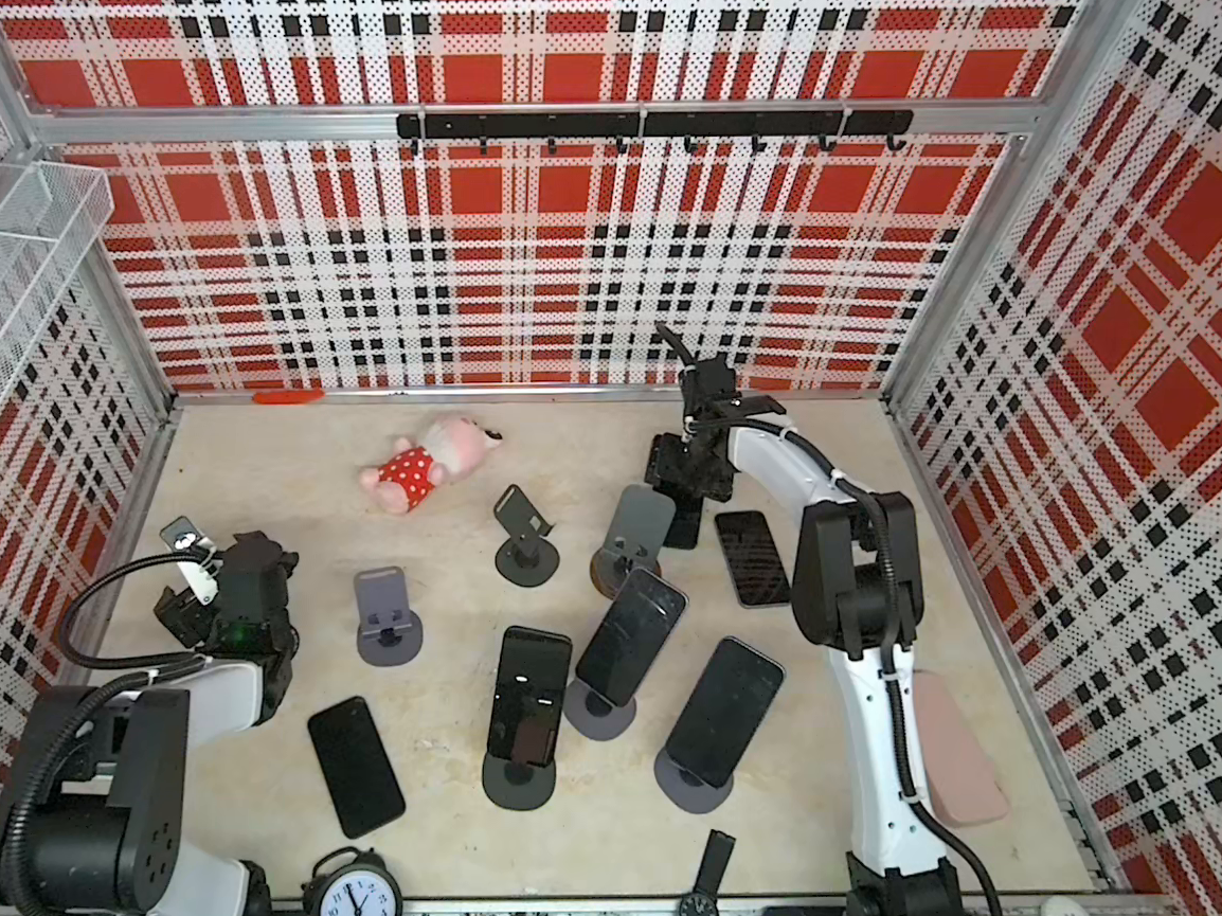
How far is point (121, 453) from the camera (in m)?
1.168
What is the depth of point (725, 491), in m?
1.010
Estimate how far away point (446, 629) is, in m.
0.989
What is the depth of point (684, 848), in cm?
81.6
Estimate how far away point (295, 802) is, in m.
0.850
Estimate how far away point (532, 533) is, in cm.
99.3
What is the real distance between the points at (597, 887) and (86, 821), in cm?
53.6
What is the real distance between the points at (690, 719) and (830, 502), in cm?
28.1
